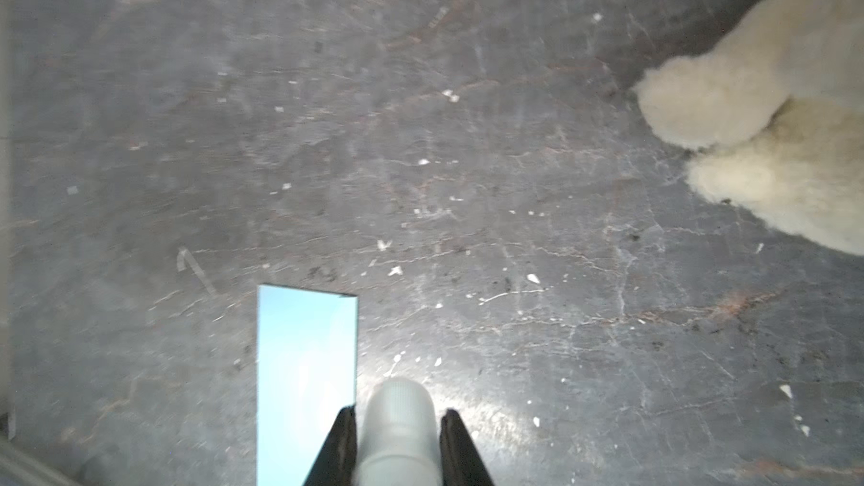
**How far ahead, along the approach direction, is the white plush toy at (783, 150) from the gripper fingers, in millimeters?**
102 millimeters.

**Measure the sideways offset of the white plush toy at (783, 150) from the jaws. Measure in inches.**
Maybe 7.8 inches to the right.

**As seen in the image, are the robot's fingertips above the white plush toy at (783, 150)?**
No.

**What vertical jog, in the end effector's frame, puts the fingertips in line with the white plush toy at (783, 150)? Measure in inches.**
Move the gripper 2.0 inches up.

